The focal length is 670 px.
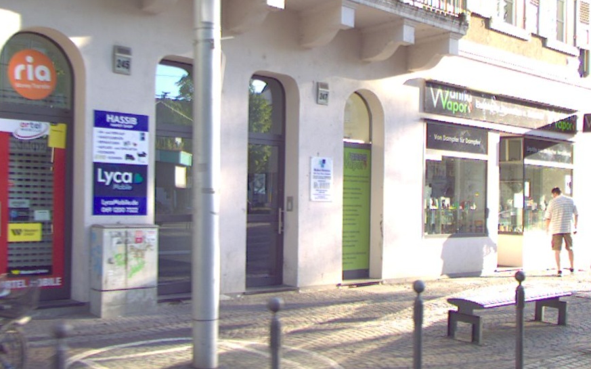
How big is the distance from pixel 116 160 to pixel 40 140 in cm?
106

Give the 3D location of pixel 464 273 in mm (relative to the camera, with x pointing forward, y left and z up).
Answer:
(13661, -3383, -1720)

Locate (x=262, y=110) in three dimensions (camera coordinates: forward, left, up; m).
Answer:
(12.04, 0.60, 1.28)

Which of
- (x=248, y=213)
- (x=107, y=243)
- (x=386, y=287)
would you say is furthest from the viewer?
(x=386, y=287)

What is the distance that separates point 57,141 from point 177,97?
8.74ft

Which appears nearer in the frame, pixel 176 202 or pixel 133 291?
pixel 133 291

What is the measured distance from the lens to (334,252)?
11288 millimetres

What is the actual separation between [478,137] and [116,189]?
8.27 meters

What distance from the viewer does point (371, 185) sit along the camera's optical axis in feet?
40.2

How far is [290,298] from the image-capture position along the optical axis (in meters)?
9.77

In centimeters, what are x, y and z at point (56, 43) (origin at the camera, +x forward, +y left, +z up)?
(859, 309, 175)

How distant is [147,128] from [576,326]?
19.6ft

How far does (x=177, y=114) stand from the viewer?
10.7 metres

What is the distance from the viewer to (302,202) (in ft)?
35.4

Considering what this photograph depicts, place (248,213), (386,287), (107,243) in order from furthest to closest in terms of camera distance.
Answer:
1. (386,287)
2. (248,213)
3. (107,243)

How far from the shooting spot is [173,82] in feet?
35.1

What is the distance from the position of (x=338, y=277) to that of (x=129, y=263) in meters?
4.11

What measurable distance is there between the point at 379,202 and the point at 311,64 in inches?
111

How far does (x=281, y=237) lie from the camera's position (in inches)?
429

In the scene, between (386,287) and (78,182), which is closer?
(78,182)

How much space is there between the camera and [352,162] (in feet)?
39.6

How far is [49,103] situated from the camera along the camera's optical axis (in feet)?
27.3

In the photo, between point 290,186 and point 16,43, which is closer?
point 16,43
